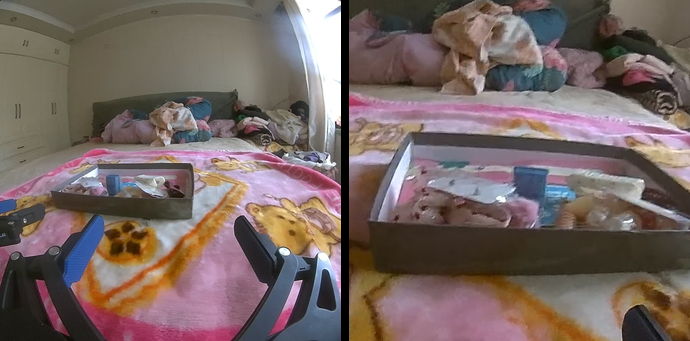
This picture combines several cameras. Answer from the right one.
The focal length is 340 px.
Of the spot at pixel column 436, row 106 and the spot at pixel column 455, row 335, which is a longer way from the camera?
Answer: spot at pixel column 436, row 106
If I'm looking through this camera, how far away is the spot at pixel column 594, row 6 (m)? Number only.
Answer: 2.016
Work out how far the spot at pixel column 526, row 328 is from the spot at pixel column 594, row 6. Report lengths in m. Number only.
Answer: 2.240
